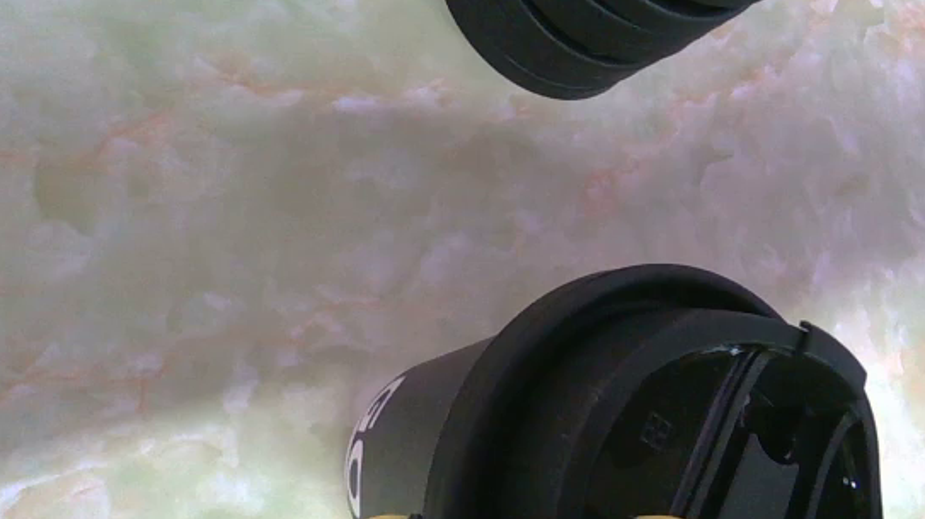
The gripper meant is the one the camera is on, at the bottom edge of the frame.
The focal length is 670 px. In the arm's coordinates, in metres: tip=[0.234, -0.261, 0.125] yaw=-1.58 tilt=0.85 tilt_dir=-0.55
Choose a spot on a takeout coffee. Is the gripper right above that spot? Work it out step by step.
Takeout coffee: at (653, 470)
Going straight down, the gripper lands at: (523, 506)
Gap right in the image ≈ 0.017 m
Gap up in the image ≈ 0.005 m
Image right, in the arm's axes = (cos(yaw), sin(yaw)) = (cos(-1.58), sin(-1.58)) = (-0.009, -1.000)
Image up, in the arm's axes = (-sin(yaw), cos(yaw)) = (1.000, -0.009)
Move = gap right × image right + gap up × image up = 0.017 × (-0.009, -1.000) + 0.005 × (1.000, -0.009) = (0.005, -0.017) m
Goal = tip + move = (0.234, -0.261) + (0.005, -0.017) = (0.239, -0.278) m
Distance to move = √(0.005² + (-0.017)²) = 0.018 m
Lined up (within 0.02 m)? 0.018 < 0.02, so yes
